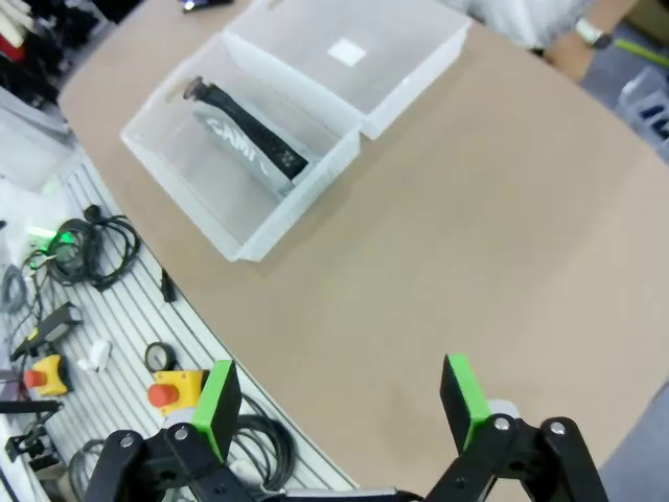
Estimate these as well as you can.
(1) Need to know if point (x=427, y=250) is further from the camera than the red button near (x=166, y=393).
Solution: no
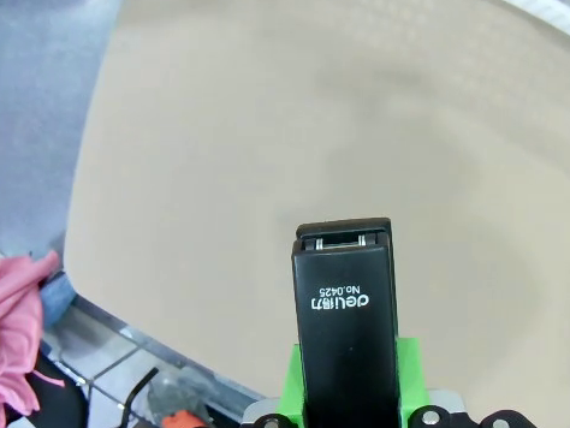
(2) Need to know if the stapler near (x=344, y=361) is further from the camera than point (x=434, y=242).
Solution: no
